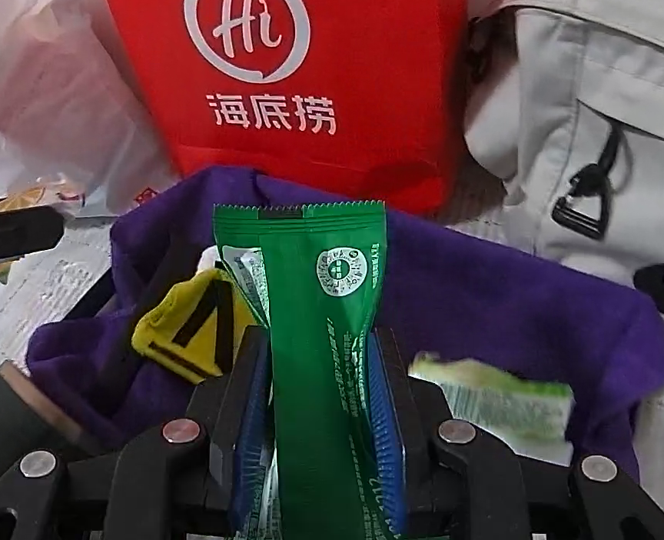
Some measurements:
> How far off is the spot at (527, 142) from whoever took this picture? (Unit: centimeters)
Somewhere near 24.8 centimeters.
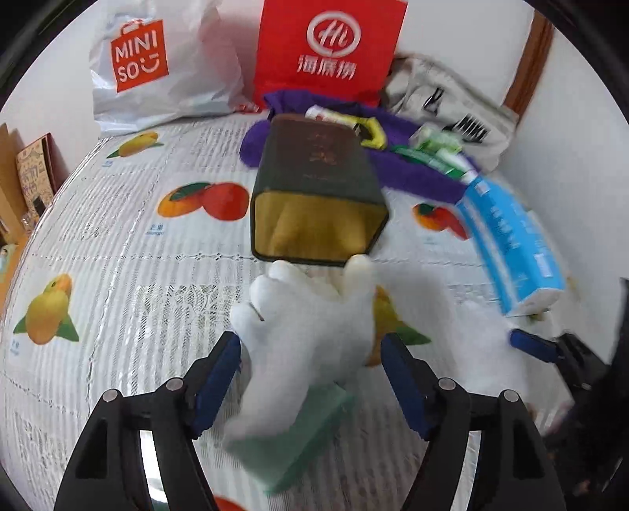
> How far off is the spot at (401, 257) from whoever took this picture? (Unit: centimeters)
Somewhere near 19.4 centimeters.
